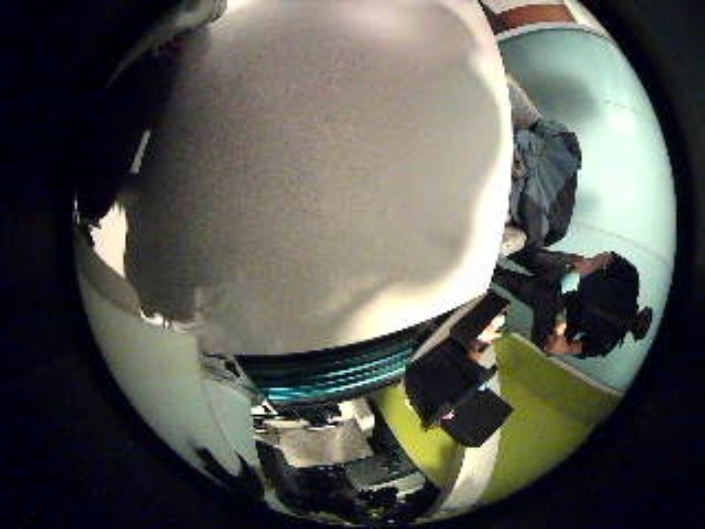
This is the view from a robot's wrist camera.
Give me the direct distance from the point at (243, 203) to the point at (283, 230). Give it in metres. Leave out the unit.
0.024
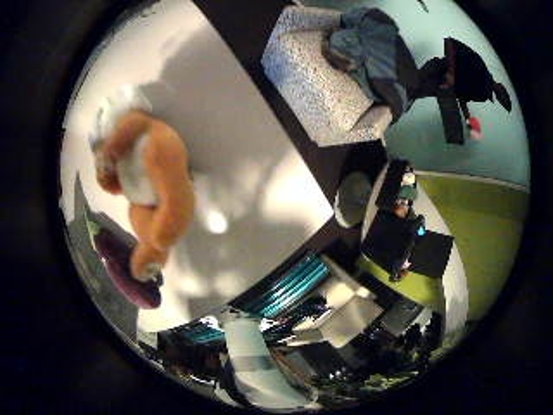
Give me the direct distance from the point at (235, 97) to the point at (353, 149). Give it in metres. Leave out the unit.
1.389
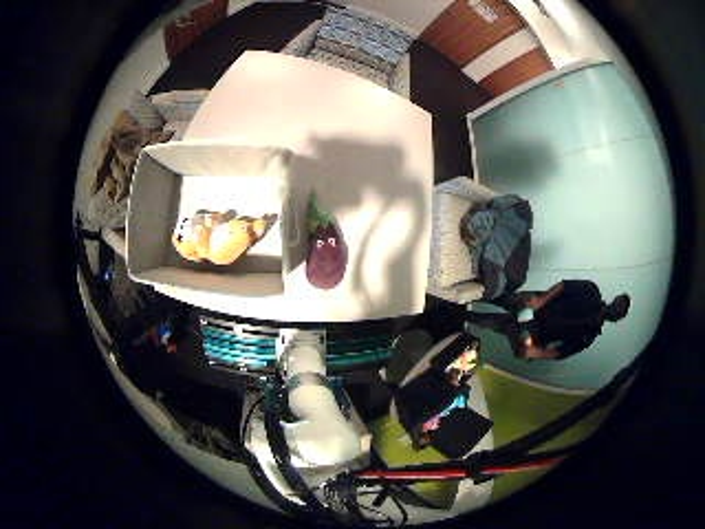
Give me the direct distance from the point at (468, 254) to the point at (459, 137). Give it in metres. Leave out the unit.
1.868
